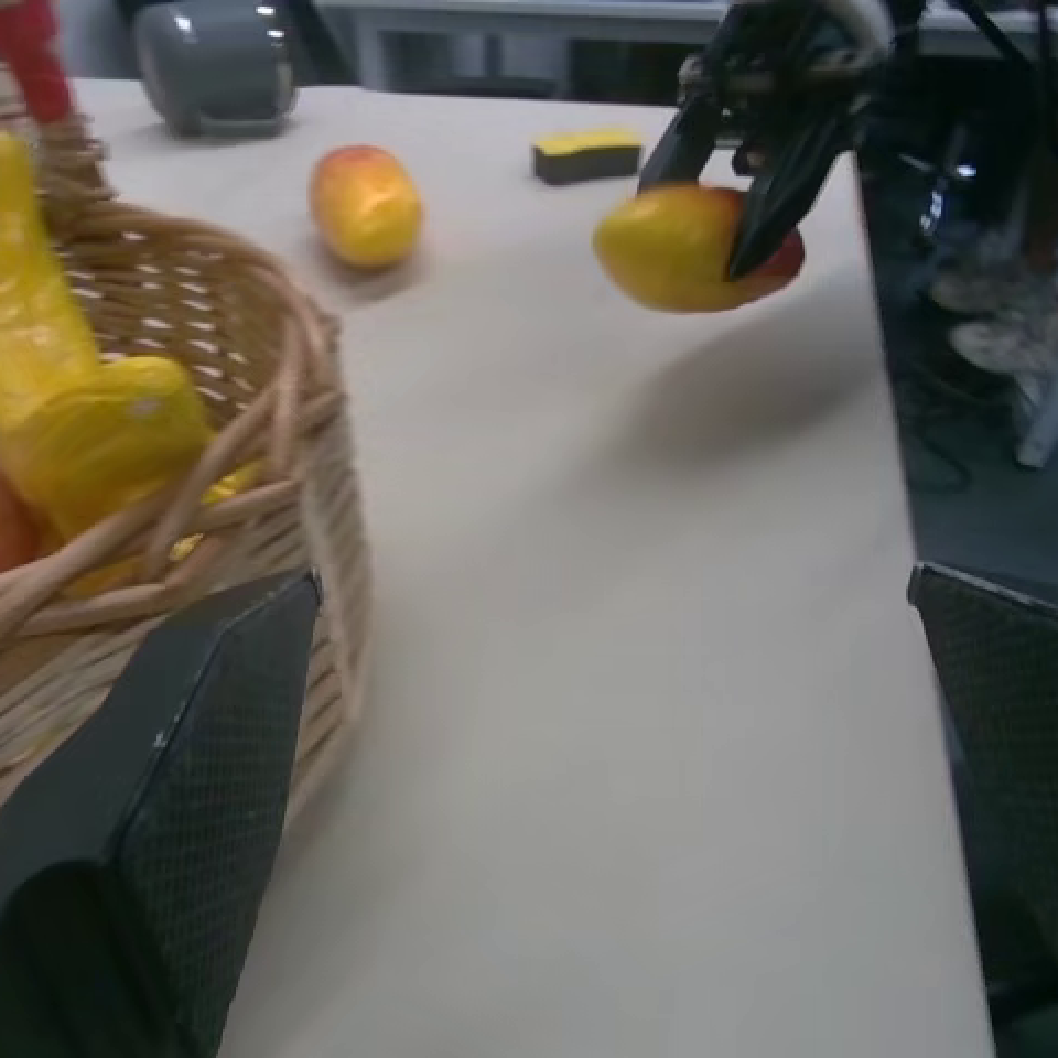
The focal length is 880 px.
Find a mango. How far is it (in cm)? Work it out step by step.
Location: (662, 243)
Opposite edges: (698, 186), (698, 311)
Span in the image = 311 - 186 = 125 px
True span ≈ 4.7 cm
Distance = focal length · true span / span in the image = 880 · 4.7 / 125 = 33.1 cm
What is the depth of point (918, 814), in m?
0.22
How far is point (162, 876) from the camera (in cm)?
6.1
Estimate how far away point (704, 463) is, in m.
0.33
